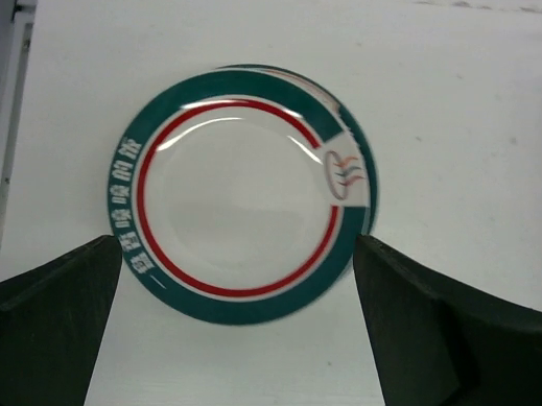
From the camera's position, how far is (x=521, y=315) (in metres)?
0.08

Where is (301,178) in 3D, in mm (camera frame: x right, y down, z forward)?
(26, -21, 359)

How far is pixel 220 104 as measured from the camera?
349 millimetres

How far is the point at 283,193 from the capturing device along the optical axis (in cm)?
35.5

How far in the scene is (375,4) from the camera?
407mm

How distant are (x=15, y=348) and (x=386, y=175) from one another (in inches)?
13.53

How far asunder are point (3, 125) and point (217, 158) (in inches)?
7.84

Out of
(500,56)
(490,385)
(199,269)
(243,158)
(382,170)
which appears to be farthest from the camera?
(500,56)

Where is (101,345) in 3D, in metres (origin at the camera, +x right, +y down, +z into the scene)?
(-0.139, 0.117, 0.327)

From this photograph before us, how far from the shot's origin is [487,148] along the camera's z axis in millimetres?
398

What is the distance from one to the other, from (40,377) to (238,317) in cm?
22.9

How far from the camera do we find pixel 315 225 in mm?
353

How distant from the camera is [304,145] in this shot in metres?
0.36

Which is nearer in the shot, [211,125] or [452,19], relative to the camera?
[211,125]

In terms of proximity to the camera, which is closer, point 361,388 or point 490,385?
point 490,385

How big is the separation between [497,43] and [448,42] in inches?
2.06

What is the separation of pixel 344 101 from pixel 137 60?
196mm

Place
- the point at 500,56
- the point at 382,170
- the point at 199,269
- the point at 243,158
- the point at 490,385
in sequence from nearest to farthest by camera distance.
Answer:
the point at 490,385, the point at 199,269, the point at 243,158, the point at 382,170, the point at 500,56

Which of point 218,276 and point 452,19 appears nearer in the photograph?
point 218,276

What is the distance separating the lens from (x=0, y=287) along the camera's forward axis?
9.2cm

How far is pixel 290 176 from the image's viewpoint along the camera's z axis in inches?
14.09

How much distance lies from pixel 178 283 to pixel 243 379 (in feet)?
0.33

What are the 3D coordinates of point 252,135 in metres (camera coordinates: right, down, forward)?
(-0.017, -0.060, 0.358)
